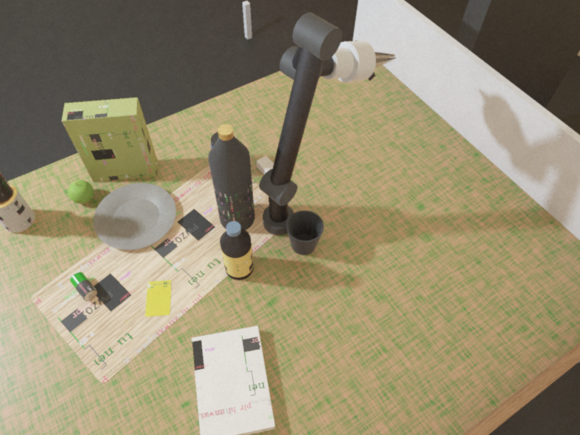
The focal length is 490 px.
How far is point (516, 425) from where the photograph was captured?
5.557 ft

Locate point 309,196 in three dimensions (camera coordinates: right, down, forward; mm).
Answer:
(51, -55, 1274)

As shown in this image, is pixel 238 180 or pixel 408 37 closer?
pixel 238 180

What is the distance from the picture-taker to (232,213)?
1.141 m

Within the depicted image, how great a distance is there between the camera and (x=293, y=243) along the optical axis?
113.7 centimetres

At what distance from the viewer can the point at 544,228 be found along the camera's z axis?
1.228 m

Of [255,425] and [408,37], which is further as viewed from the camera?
[408,37]

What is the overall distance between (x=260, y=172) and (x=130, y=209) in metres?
0.349

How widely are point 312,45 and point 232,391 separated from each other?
0.672 metres

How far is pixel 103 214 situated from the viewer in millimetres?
1219

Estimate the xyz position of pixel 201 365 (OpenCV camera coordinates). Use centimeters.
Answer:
(-18.0, 30.1, 100.1)

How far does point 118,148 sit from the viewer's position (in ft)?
3.941

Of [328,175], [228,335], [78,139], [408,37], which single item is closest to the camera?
[228,335]

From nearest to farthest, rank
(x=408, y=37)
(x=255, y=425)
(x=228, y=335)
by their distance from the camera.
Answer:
(x=255, y=425), (x=228, y=335), (x=408, y=37)

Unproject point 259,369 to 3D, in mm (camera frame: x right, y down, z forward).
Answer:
(-62, 309, 997)

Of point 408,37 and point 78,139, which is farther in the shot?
point 408,37

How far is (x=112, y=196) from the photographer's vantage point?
49.18 inches

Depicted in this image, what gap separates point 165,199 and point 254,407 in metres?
0.565

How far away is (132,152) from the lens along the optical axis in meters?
1.218

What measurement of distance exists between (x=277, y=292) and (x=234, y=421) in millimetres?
293

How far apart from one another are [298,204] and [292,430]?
543mm

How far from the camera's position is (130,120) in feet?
3.714

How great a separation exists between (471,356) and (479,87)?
0.681 meters
